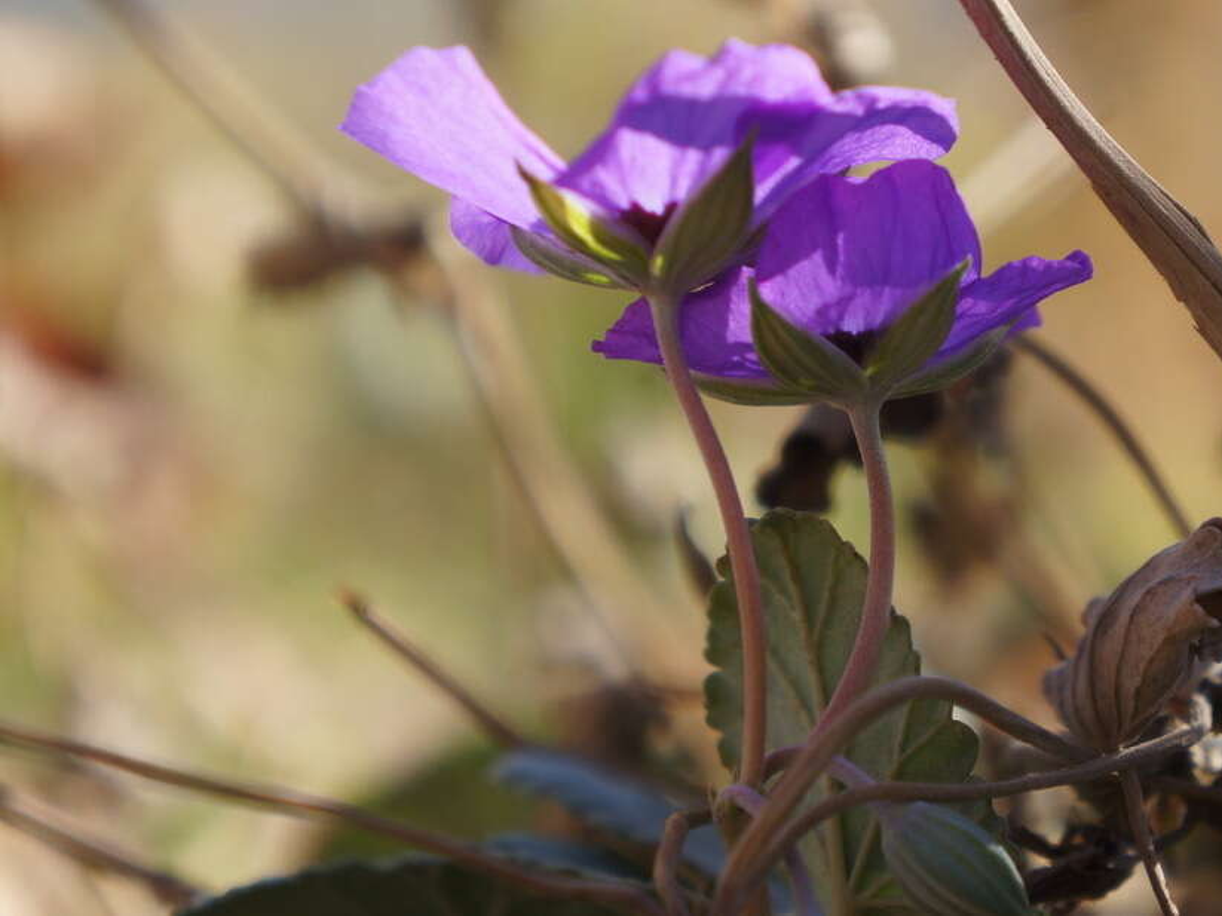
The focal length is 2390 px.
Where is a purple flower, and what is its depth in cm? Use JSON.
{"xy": [633, 147], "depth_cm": 9.9}
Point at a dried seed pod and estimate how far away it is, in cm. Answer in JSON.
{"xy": [1155, 634], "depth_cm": 9.8}
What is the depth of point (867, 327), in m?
0.103
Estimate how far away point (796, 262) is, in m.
0.101
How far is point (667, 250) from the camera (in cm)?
10.0
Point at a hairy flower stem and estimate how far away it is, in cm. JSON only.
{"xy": [734, 532], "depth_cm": 10.0}
